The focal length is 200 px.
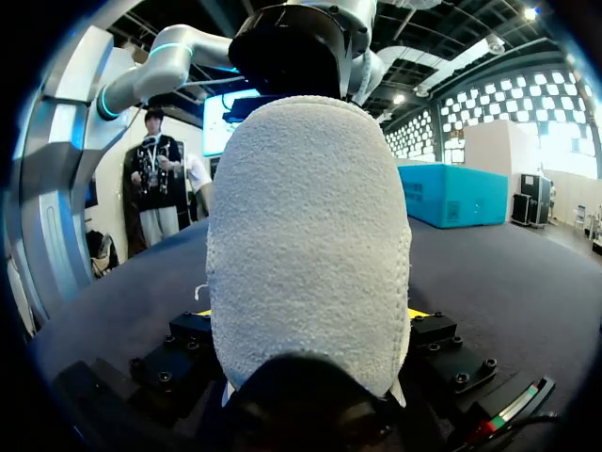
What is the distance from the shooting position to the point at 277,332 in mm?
45

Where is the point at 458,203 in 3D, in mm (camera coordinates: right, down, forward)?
(325, -62, 357)

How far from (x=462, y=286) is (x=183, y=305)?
28.7 cm

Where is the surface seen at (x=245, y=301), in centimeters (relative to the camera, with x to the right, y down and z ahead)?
(-1.8, 1.8, 4.7)

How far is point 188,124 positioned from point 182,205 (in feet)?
6.297

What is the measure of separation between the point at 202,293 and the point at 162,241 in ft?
0.975

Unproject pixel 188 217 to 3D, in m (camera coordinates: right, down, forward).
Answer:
(-2.008, -0.231, 2.716)

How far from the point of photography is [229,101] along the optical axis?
1485 mm

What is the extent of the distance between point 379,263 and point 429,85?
5.878 m

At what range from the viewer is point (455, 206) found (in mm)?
358

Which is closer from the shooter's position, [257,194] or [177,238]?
[257,194]

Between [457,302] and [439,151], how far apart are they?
6105mm

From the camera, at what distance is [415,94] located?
4.020 meters

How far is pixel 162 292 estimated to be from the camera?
17.1cm

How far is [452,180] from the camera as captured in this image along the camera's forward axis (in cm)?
34.2

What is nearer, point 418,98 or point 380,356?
point 380,356

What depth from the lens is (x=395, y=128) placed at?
19.115 feet

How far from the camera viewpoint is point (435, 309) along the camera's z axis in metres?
0.139

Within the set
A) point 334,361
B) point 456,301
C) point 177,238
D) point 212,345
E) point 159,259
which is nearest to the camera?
point 334,361

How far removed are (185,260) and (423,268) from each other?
34.1 centimetres

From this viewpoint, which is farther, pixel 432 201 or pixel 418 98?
pixel 418 98

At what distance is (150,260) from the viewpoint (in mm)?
256

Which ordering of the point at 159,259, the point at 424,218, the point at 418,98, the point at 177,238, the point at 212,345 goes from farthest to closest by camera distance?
the point at 418,98, the point at 424,218, the point at 177,238, the point at 159,259, the point at 212,345
